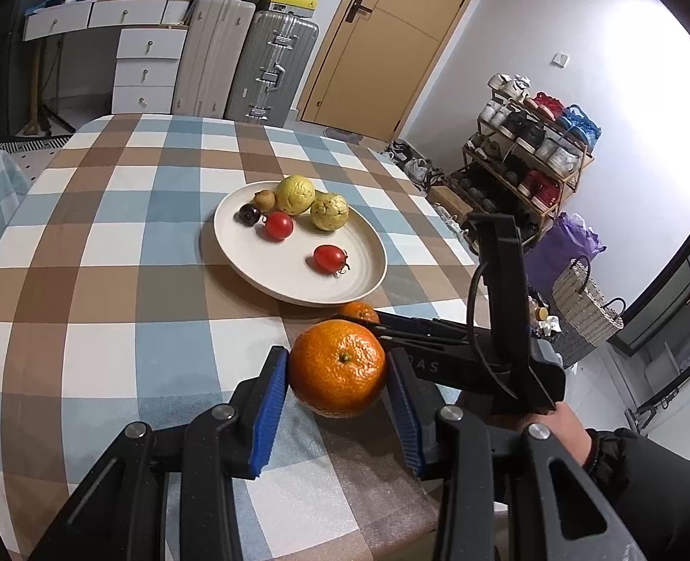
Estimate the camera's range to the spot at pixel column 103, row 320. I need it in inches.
9.1 inches.
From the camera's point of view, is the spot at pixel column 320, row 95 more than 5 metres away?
No.
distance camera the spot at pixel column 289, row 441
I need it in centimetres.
24.3 centimetres.
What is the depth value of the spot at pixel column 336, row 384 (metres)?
0.106 metres.
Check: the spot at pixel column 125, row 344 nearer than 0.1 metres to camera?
No.
